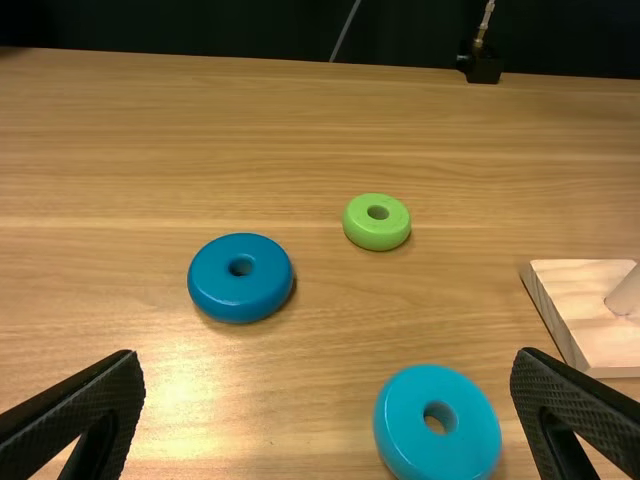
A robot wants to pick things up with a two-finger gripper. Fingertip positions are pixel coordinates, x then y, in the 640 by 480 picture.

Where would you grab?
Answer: [[172, 292], [306, 275]]

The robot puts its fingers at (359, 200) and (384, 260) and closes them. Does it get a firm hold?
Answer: Yes

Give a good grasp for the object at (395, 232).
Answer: [[330, 218], [422, 238]]

